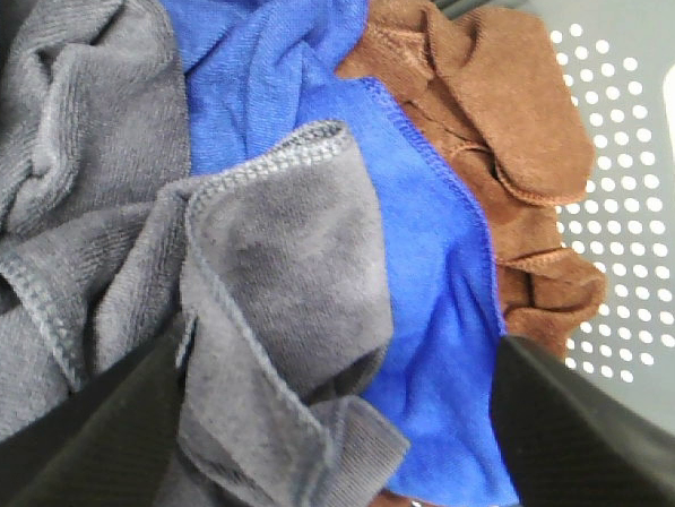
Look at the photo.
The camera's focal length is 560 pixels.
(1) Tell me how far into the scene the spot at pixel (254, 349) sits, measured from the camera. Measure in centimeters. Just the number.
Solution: 12.8
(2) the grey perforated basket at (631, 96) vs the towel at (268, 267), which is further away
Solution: grey perforated basket
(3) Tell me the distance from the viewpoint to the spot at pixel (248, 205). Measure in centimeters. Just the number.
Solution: 16.8
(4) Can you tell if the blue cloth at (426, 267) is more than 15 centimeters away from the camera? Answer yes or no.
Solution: yes
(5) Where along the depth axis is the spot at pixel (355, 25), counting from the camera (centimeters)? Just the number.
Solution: 22.9
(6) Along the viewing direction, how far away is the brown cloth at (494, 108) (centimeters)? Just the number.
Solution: 25.0
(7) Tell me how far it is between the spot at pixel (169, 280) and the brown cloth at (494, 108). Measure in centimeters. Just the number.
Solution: 16.3
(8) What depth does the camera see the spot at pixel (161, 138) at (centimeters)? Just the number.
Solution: 19.0
